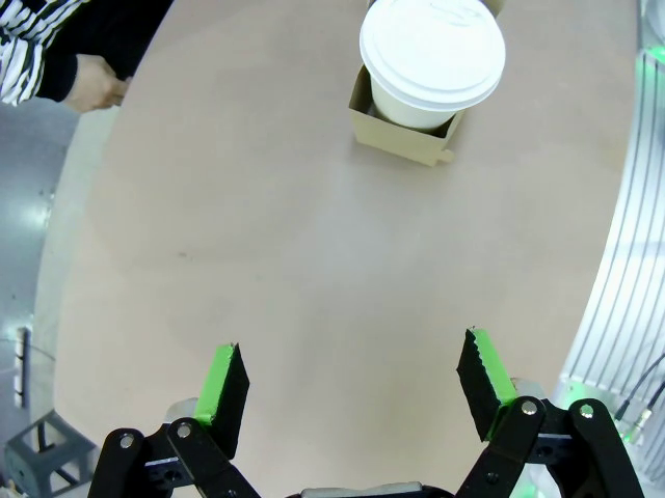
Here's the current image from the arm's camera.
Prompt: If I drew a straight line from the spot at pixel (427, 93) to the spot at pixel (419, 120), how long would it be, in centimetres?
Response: 5.9

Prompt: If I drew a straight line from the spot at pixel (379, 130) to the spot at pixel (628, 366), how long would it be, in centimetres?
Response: 54.6

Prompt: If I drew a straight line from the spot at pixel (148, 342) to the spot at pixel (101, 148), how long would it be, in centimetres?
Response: 131.6

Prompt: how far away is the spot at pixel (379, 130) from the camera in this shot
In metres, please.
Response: 0.309

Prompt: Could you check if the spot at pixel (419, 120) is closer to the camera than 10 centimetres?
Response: No.

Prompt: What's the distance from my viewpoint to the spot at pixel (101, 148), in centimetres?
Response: 133.7

